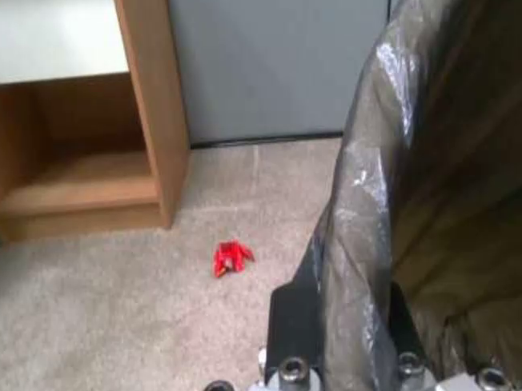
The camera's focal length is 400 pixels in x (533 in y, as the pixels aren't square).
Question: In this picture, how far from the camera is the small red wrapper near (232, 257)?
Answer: Depth: 839 mm.

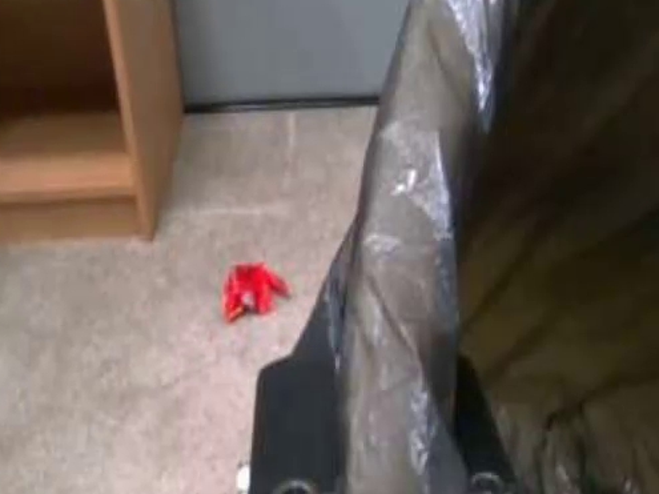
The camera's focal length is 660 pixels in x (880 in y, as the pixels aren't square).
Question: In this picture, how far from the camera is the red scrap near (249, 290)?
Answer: Depth: 854 mm.

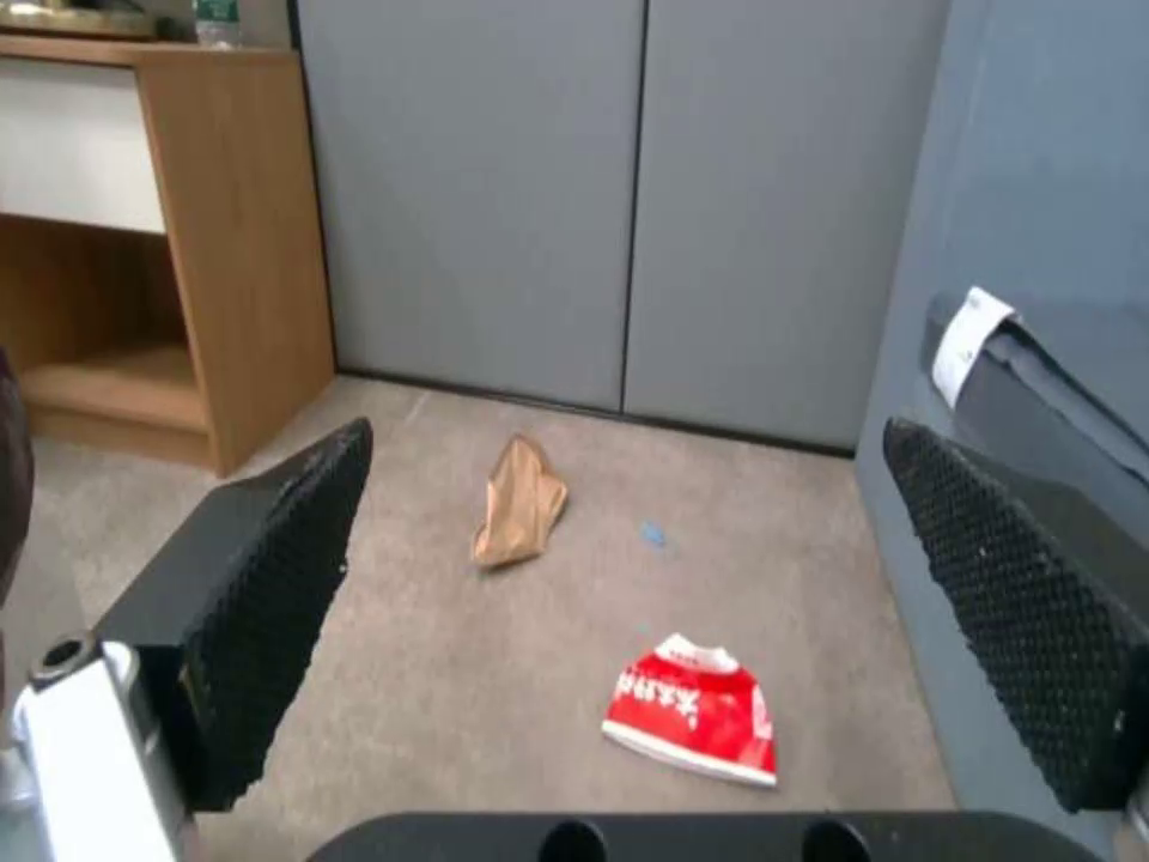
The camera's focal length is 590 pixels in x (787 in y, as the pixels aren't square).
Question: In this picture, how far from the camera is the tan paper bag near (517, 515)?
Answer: Depth: 832 mm.

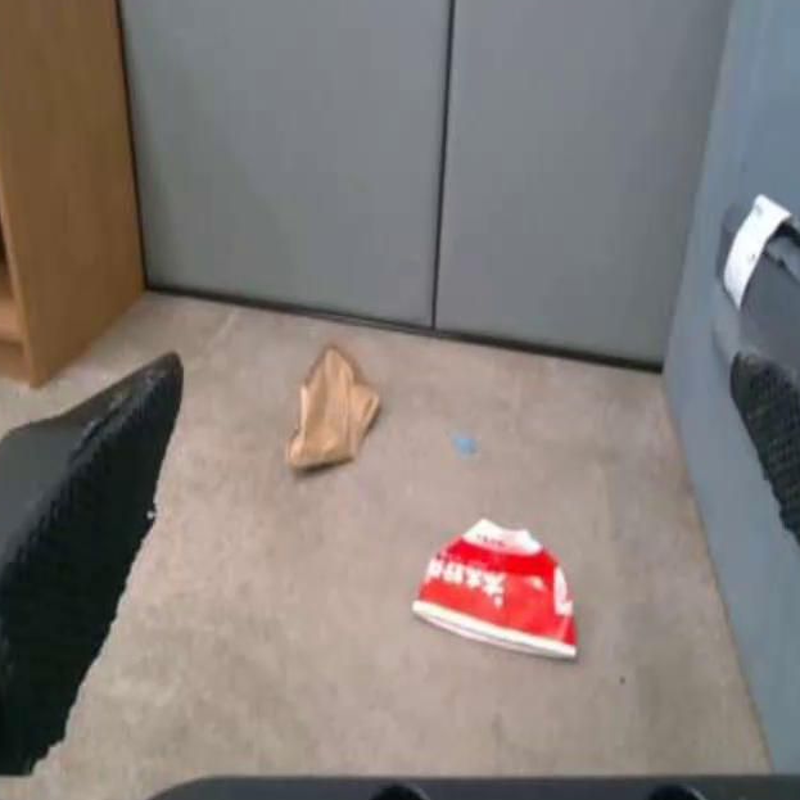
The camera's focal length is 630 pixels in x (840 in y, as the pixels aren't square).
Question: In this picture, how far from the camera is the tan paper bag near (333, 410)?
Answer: Depth: 931 mm.

